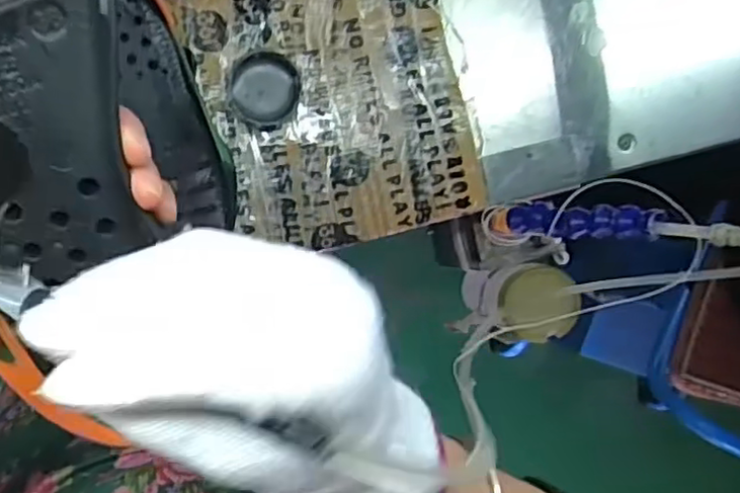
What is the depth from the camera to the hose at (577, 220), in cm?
54.2
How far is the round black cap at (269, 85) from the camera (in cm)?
56.2
